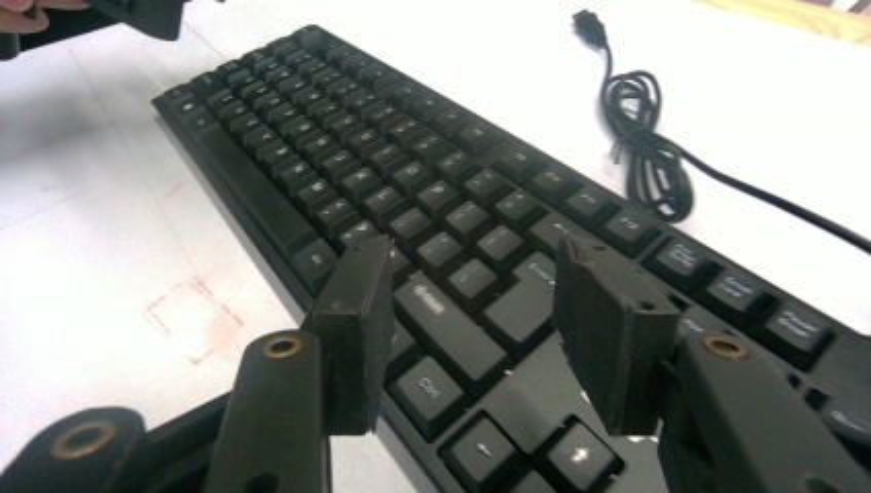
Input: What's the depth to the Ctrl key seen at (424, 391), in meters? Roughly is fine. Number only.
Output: 0.14
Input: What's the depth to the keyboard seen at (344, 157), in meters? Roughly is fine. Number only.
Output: 0.22
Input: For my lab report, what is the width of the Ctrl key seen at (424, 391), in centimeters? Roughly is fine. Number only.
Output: 2
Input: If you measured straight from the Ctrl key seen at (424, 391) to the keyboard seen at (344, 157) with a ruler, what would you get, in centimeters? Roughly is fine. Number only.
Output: 12
